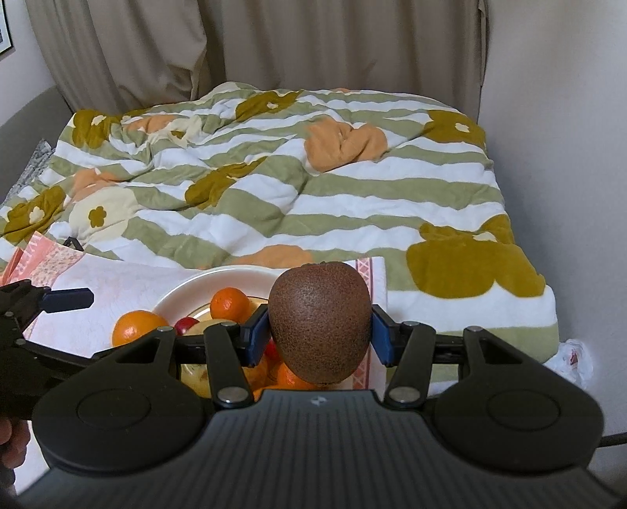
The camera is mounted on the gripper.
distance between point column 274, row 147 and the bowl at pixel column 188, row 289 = 584 mm
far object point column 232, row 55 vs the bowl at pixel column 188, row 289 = Point column 232, row 55
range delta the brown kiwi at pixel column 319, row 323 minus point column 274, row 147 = -646 mm
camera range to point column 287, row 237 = 574 mm
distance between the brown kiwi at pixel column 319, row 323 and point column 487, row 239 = 407 mm
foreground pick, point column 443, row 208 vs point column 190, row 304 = Point column 190, row 304
